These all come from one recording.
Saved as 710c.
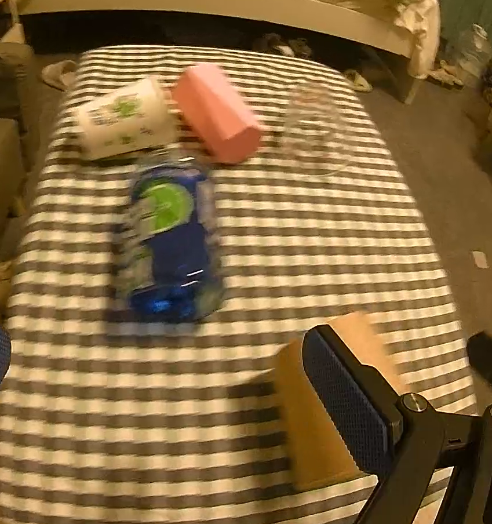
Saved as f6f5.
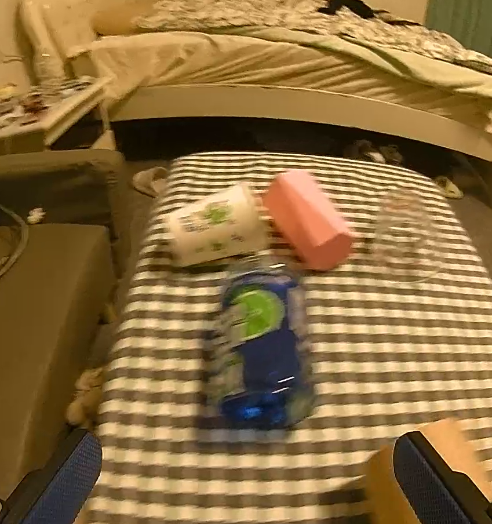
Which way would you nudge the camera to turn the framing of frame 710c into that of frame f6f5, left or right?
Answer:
left
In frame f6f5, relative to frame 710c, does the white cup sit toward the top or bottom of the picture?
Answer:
bottom
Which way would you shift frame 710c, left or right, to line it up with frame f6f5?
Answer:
right
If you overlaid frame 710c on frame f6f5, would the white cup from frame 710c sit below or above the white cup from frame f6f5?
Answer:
above
